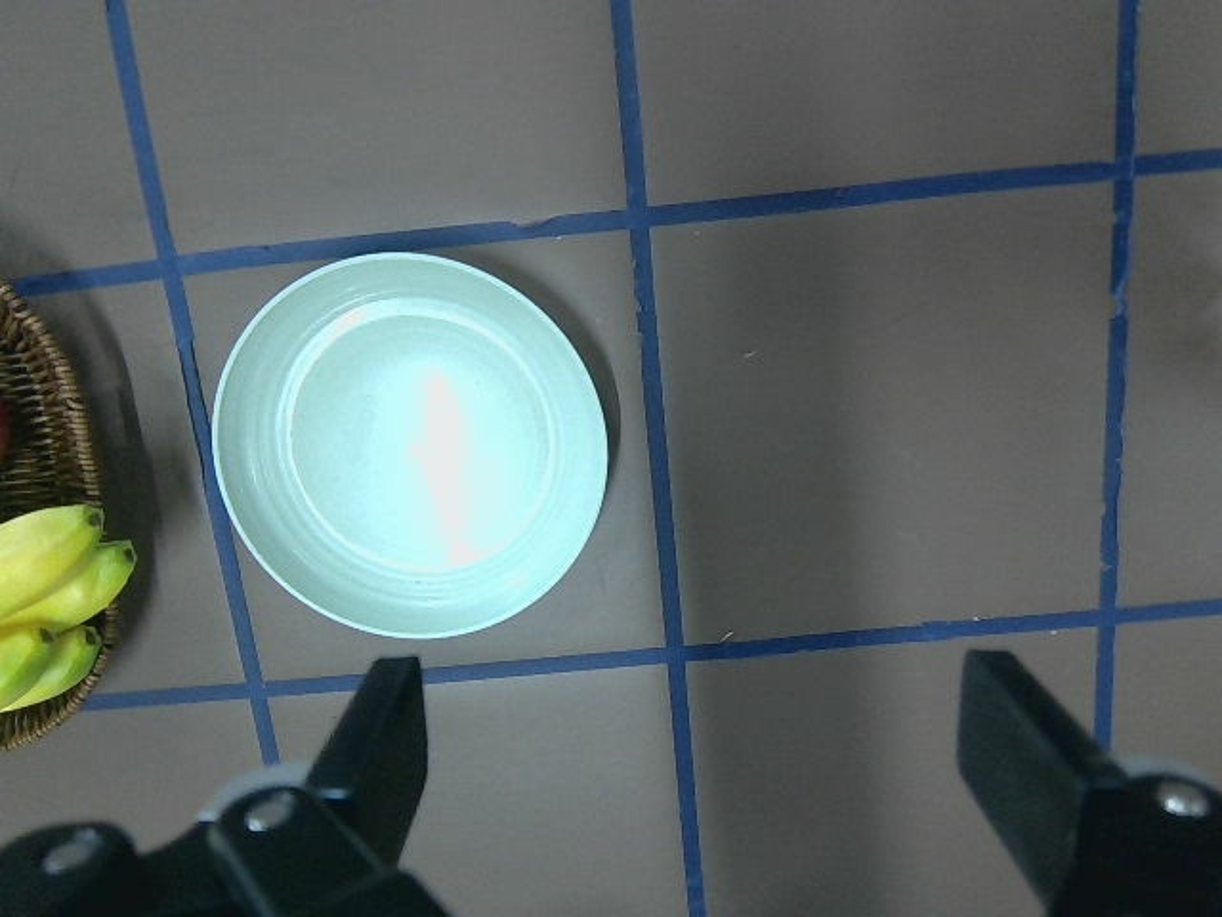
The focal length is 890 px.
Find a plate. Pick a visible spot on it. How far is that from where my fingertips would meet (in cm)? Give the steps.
Where the fingertips would meet: pixel (690, 672), depth ≈ 15.9 cm
Plate: pixel (409, 430), depth ≈ 46.3 cm
Ahead = object depth − fingertip depth = 46.3 − 15.9 = 30.4 cm
Right of the fingertips ≈ -12.4 cm
Down from the fingertips ≈ -5.1 cm
Straight-line distance = √(ahead² + right² + down²) = √(30.4² + (-12.4)² + (-5.1)²) = 33.2 cm
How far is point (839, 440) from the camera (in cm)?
46.9
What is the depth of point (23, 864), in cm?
9.1
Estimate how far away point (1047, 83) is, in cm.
42.7
